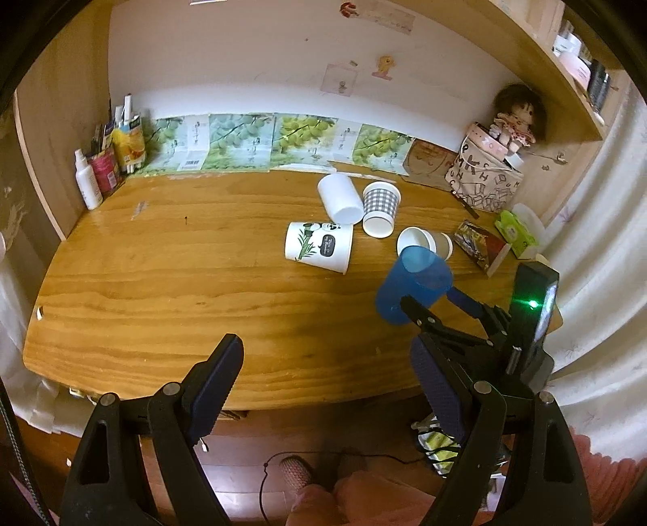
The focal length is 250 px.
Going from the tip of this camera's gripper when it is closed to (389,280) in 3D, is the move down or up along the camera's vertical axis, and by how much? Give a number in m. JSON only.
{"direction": "up", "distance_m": 0.024}

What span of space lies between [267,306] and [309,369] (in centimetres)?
9.4

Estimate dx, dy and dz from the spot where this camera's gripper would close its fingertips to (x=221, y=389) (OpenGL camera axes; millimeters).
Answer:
(-43, -15, 41)

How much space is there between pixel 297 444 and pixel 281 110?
1.06 meters

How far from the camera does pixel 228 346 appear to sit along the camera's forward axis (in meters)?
0.10

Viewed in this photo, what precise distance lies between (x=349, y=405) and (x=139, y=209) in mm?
963

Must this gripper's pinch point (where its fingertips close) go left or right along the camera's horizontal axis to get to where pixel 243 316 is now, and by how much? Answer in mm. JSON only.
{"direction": "left", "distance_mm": 98}

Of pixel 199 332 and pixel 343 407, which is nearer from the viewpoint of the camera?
pixel 199 332

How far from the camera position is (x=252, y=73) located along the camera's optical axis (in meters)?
0.38

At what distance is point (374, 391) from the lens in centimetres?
26.5

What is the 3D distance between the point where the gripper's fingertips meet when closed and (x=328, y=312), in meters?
0.19

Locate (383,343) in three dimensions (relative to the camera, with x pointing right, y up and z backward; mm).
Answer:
(77, -94, -306)

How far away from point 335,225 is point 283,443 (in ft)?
2.78

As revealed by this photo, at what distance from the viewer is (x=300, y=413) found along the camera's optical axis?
84.5 cm

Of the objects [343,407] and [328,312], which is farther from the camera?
[343,407]

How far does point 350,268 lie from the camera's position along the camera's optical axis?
0.37 meters

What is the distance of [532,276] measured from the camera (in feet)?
0.42

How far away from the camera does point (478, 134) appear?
49.7 centimetres

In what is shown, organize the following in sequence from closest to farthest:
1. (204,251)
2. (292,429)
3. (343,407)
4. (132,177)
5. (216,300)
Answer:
1. (216,300)
2. (204,251)
3. (132,177)
4. (292,429)
5. (343,407)

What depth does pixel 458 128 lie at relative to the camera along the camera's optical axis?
54.2 centimetres

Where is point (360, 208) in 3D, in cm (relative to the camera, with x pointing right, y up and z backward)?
(5.8, 10.2, -39.4)

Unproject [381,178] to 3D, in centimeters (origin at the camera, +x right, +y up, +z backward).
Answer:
(14.0, 22.7, -56.9)

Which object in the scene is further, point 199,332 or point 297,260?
point 297,260

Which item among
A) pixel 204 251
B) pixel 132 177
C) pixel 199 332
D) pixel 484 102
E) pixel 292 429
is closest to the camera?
pixel 199 332

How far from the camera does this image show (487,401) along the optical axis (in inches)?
2.60

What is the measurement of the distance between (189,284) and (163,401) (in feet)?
0.86

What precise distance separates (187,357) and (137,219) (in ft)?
0.90
